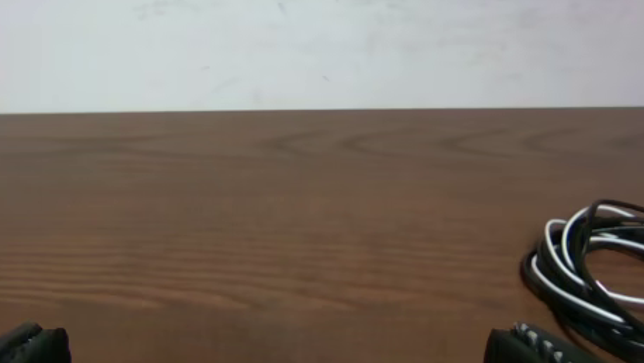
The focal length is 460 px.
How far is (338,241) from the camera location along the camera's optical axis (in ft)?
1.244

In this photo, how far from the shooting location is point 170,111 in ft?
1.969

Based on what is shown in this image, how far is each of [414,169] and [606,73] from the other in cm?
32.1

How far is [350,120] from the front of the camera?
58.4cm

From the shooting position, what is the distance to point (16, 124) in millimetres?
563

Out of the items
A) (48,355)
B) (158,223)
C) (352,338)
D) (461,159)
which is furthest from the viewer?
(461,159)

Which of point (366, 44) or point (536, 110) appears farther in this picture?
point (536, 110)

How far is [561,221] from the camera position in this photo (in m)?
0.380

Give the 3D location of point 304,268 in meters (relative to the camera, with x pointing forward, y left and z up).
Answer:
(0.350, 0.014, -0.066)

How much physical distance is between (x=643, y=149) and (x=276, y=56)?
42.7 centimetres

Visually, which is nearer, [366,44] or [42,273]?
[42,273]

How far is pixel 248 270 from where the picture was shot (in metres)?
0.346

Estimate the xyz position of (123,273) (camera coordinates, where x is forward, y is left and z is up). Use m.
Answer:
(0.338, 0.153, -0.071)

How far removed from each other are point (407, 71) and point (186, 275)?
0.391m

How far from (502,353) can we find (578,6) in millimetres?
589

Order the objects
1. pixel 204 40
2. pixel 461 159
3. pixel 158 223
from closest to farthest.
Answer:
pixel 158 223 → pixel 461 159 → pixel 204 40

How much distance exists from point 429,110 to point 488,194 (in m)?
0.201

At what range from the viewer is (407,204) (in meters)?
0.426

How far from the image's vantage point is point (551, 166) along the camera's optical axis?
494 millimetres

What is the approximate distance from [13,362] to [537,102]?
2.164 feet

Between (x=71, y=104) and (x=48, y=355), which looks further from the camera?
(x=71, y=104)

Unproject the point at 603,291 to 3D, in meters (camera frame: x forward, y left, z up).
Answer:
(0.306, -0.179, -0.071)

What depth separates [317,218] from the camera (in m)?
0.405
